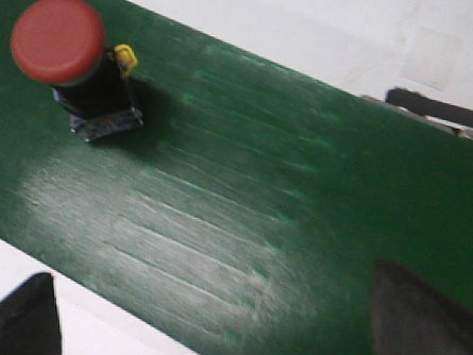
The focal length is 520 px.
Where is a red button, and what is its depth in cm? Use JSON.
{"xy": [57, 35], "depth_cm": 19.7}
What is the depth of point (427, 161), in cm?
25.3
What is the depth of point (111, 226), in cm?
25.9
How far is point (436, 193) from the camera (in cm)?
24.8
